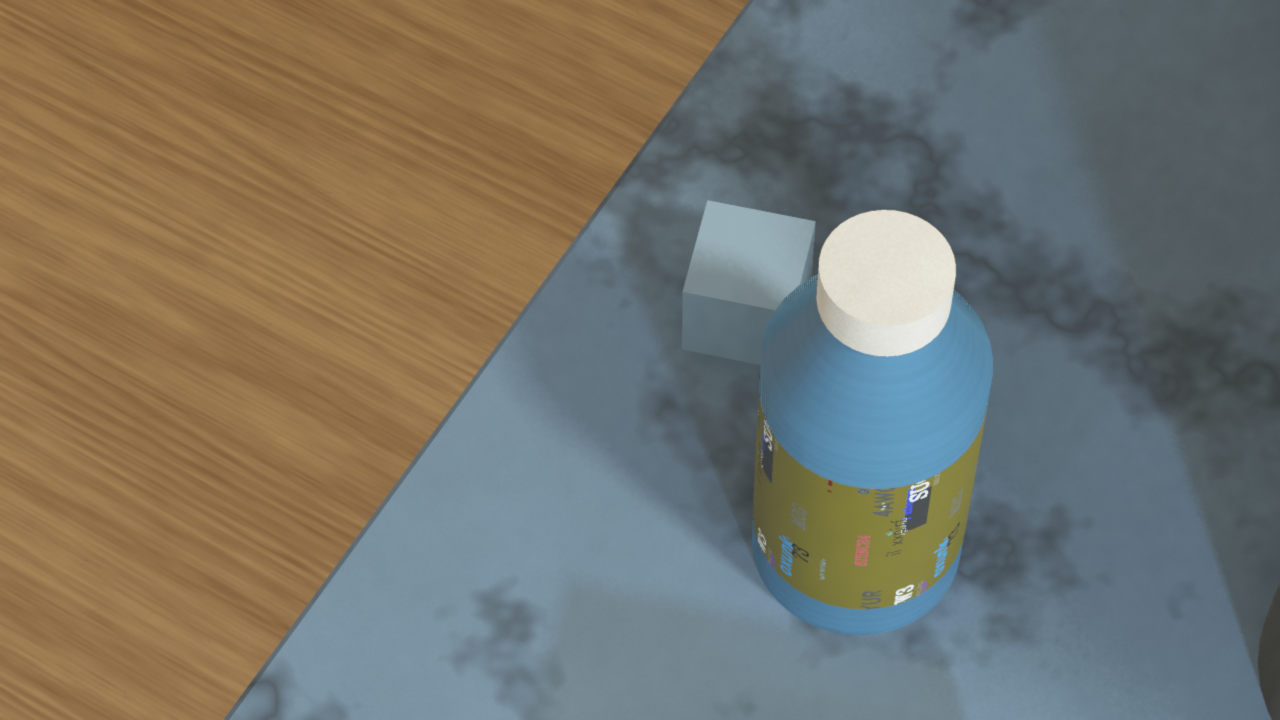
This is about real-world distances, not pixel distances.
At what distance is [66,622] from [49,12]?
0.392 meters

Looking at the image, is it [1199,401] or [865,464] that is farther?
[1199,401]

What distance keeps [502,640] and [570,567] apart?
27 millimetres

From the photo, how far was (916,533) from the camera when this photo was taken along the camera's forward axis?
2.398 feet

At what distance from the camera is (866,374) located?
26.95 inches

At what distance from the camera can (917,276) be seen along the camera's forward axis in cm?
67.4

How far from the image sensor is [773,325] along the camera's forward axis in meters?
0.710

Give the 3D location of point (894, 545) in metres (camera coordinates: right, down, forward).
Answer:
(0.061, 0.044, 0.733)

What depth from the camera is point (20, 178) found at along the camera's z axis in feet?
5.630

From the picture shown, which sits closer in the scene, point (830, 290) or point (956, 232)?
point (830, 290)

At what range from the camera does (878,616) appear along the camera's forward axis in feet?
2.512

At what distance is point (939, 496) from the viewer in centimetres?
72.0

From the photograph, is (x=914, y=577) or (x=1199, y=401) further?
(x=1199, y=401)

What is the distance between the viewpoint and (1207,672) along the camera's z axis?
768mm

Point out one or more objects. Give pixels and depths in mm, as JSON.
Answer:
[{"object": "block", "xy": [741, 278], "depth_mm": 794}]

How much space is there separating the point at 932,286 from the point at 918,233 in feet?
0.046

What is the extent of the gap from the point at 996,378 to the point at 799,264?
0.062 meters

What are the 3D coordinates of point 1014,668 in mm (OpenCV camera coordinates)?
(94, 77, 769)
